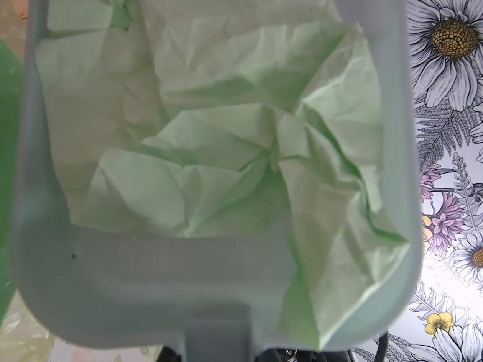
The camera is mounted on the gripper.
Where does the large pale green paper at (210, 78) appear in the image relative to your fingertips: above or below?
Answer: above
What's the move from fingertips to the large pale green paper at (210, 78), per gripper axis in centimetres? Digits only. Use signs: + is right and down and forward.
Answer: (-0.1, -8.0, 1.4)
